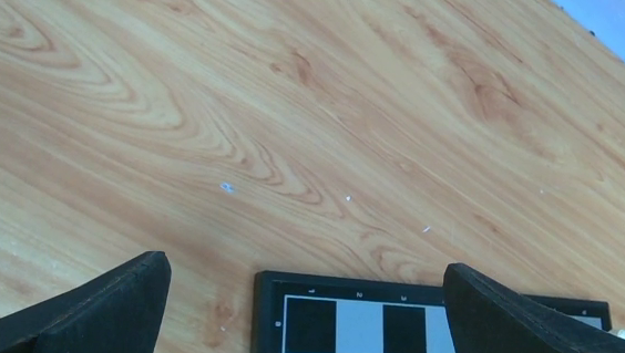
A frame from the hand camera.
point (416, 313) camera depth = 0.299 m
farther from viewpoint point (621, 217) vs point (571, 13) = point (571, 13)
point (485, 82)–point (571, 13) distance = 0.166 m
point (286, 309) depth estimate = 0.267 m
